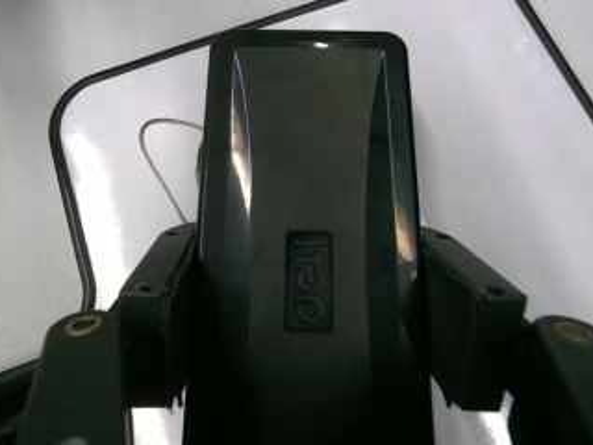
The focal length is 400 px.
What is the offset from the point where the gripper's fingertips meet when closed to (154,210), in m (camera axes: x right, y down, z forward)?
(-0.041, -0.010, 0.005)

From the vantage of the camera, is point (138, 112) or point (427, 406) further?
point (138, 112)

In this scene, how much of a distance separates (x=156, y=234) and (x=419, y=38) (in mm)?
106

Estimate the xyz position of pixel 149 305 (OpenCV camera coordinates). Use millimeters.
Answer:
(-22, 12, 59)

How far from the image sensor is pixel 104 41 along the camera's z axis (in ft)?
0.438

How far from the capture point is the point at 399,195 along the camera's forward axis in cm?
8.1

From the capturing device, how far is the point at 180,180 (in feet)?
0.394

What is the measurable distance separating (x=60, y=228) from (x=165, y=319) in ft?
0.258

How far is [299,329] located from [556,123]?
0.363ft

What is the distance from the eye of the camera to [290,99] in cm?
8.3

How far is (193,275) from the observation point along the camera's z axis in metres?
0.074

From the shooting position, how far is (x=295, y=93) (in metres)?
0.084

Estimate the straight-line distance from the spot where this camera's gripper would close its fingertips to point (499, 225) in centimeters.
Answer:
6.1

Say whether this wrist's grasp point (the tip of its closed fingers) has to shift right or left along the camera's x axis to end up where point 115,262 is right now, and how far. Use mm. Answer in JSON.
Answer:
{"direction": "left", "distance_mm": 51}

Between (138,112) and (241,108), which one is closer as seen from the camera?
(241,108)

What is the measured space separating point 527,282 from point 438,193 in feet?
0.113

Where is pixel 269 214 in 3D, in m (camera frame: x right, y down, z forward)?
(-0.005, -0.002, 0.078)

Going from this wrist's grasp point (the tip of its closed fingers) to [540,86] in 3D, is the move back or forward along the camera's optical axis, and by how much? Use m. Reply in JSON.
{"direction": "forward", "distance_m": 0.022}

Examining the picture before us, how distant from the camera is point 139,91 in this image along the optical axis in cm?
12.7

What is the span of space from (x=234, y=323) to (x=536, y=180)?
103 millimetres

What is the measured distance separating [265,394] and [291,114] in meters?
0.054

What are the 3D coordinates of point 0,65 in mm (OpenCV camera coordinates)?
(-102, -54, 130)

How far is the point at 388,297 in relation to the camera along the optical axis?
0.076 m

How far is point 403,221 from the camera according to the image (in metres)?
0.080

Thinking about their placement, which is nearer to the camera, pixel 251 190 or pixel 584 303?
pixel 251 190
